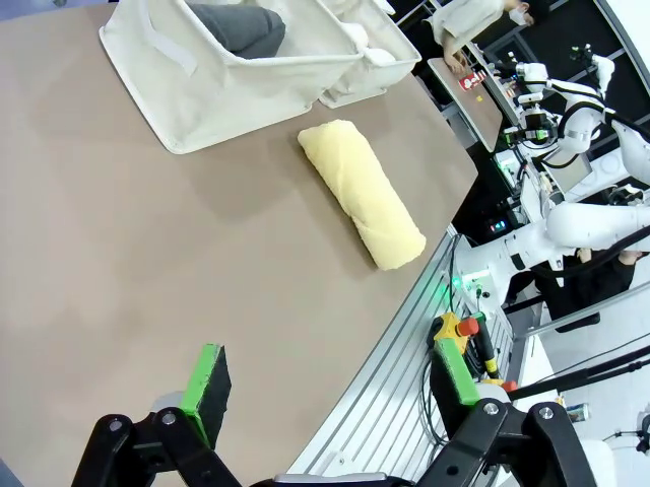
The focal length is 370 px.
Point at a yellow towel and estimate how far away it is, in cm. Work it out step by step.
Position in the image: (337, 149)
Edges: (322, 125), (409, 261)
Size in the image = √((409 - 322)² + (261 - 125)²) = 161 px
Physical size ≈ 21.3 cm
Distance from the camera = focal length · physical size / size in the image = 370 · 21.3 / 161 = 49.0 cm
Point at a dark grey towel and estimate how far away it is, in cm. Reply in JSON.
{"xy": [251, 30], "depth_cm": 43.4}
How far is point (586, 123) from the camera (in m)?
0.840
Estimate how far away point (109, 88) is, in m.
0.330
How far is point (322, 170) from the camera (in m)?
0.488
